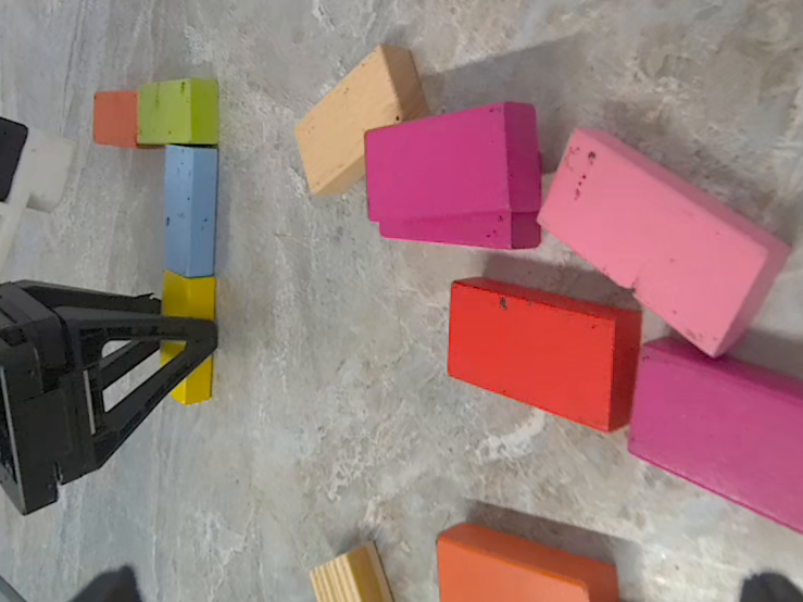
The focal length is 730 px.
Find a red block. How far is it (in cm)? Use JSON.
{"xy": [544, 349], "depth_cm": 21.2}
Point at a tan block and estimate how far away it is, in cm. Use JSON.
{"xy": [378, 96], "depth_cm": 26.1}
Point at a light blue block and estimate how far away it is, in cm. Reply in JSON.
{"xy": [189, 163], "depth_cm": 35.9}
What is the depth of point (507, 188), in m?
0.202
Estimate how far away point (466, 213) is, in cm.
21.2
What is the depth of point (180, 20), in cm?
39.3
